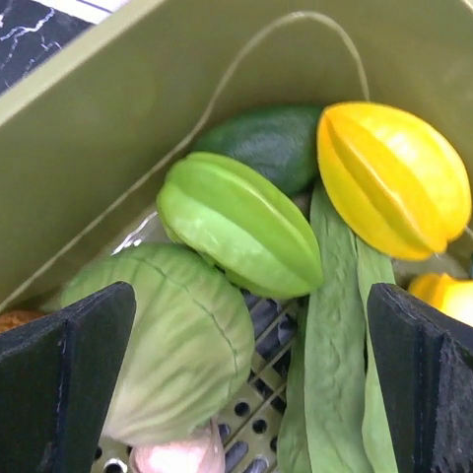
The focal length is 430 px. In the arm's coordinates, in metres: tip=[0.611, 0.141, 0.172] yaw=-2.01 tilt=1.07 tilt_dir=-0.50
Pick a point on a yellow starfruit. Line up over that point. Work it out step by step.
Yellow starfruit: at (393, 172)
Going straight down, the gripper lands at: (239, 298)
Error right in the image: about 0.073 m
Error up in the image: about 0.060 m
Image right, in the arm's axes = (cos(yaw), sin(yaw)) = (cos(-2.01), sin(-2.01)) = (-0.425, -0.905)
Image up, in the arm's axes = (-sin(yaw), cos(yaw)) = (0.905, -0.425)
Move = error right * image right + error up * image up = 0.073 * (-0.425, -0.905) + 0.060 * (0.905, -0.425) = (0.023, -0.092) m
Target = tip + move = (0.611, 0.141) + (0.023, -0.092) = (0.634, 0.049) m
Distance to move = sqrt(0.023^2 + (-0.092)^2) = 0.095 m
Lined up already (within 0.02 m)? 0.095 >= 0.02, so no
